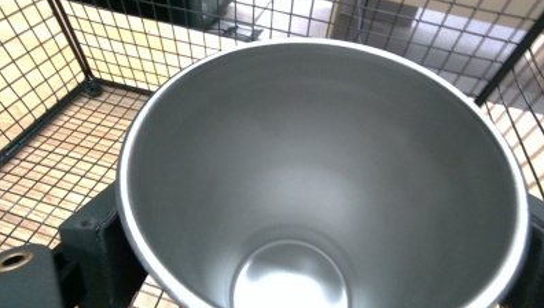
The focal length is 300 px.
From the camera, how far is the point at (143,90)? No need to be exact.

28 centimeters.

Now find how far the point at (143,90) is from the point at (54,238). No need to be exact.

15 centimeters.

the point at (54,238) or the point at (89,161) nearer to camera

The point at (54,238).

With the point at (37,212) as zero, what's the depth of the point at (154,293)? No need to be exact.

-3 centimeters.

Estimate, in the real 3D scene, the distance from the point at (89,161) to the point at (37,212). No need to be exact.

5 centimeters.

